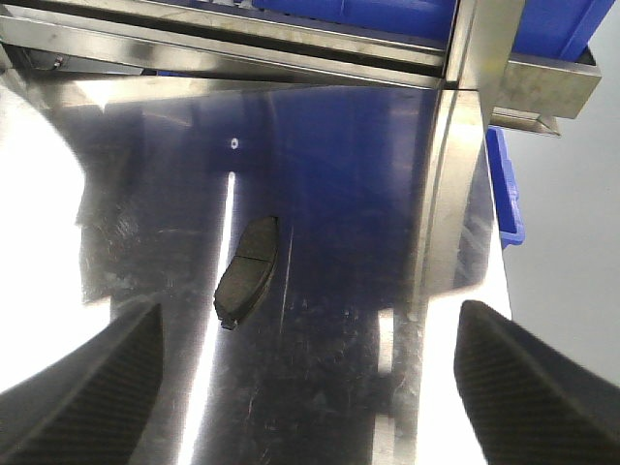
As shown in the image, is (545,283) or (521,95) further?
(545,283)

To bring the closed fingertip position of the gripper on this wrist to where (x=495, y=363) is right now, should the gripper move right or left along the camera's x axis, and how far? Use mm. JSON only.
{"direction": "right", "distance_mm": 37}

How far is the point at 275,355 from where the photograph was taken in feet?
1.22

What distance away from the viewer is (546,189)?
1448 mm

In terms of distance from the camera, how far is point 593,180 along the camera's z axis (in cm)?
149.3

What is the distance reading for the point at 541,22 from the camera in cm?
61.2

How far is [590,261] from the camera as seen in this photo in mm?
1292

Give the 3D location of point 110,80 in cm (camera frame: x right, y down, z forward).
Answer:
(-25.7, -17.4, 61.8)

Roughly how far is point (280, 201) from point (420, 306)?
172 millimetres

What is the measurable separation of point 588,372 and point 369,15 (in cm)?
62.4

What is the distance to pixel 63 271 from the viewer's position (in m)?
0.43

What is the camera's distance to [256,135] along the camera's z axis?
0.55 m

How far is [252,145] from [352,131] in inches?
4.50

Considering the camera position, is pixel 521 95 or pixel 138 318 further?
pixel 521 95

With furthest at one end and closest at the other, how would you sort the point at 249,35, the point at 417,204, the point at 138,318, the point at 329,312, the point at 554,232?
the point at 554,232, the point at 249,35, the point at 417,204, the point at 329,312, the point at 138,318

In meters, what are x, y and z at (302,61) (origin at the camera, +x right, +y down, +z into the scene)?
(-0.011, -0.196, 0.609)

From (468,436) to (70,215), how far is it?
39.8cm

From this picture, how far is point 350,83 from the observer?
2.008ft

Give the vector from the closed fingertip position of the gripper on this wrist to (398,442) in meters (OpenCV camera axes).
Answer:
(0.059, 0.124, 0.209)

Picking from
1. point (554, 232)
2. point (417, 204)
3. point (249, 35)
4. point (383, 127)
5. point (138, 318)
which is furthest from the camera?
point (554, 232)

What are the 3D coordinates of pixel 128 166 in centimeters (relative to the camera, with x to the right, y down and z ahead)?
(-19.6, -5.4, 51.5)

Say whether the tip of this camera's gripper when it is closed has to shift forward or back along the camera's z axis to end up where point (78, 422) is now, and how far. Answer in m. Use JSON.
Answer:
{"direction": "back", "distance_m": 0.041}

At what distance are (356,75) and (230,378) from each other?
0.41 meters

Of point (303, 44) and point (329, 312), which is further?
point (303, 44)

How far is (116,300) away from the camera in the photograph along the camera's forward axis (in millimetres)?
406

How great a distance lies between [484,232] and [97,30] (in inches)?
20.38

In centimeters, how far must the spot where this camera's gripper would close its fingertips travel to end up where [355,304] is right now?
28.4
